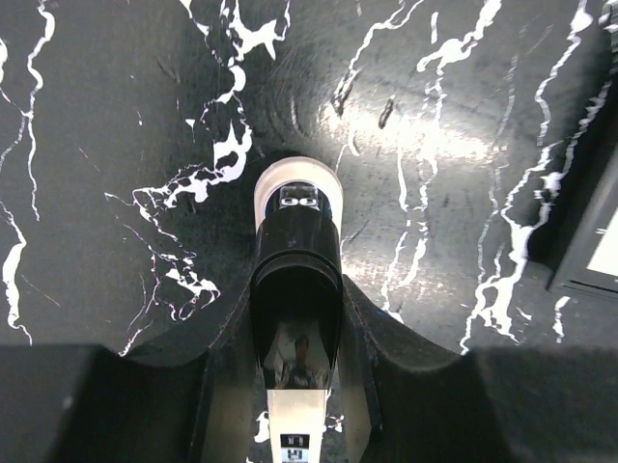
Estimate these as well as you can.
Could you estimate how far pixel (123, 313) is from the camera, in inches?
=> Around 8 inches
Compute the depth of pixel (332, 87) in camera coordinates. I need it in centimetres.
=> Around 17 centimetres
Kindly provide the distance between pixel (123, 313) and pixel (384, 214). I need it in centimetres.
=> Around 14 centimetres
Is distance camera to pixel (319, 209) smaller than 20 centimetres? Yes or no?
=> Yes
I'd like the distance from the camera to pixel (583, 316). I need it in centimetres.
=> Around 21 centimetres
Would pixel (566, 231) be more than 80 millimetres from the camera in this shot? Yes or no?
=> Yes
